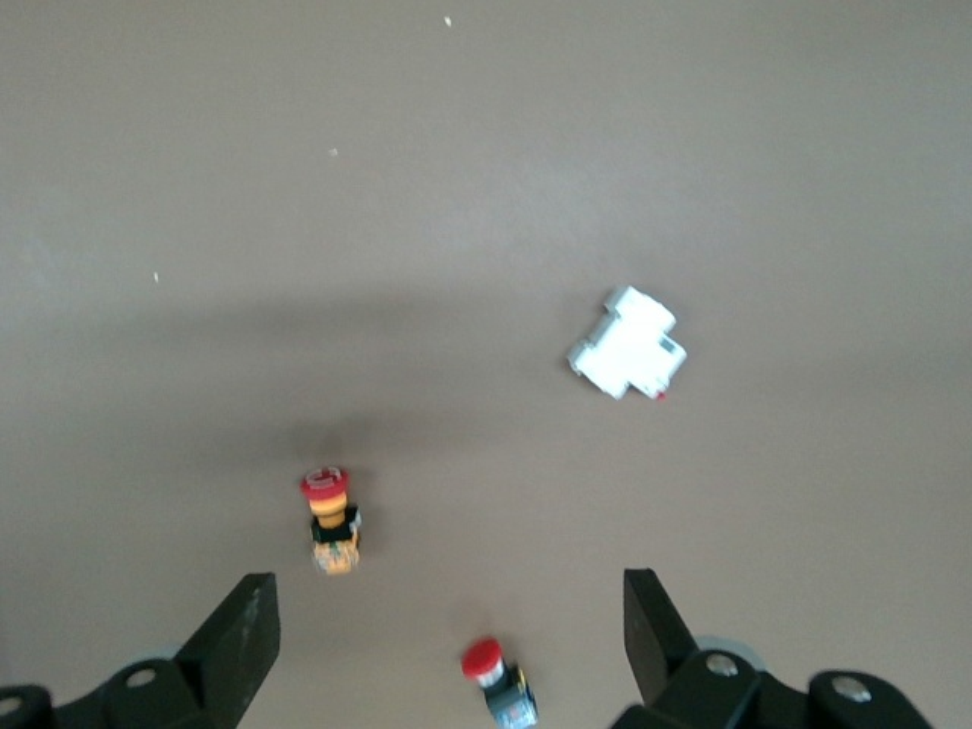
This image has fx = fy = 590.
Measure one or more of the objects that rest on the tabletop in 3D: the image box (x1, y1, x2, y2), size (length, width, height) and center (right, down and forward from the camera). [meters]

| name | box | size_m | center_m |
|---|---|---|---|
| toy figure with red cap | [301, 468, 361, 574] | [0.083, 0.039, 0.031] | [-0.122, 0.125, 0.477] |

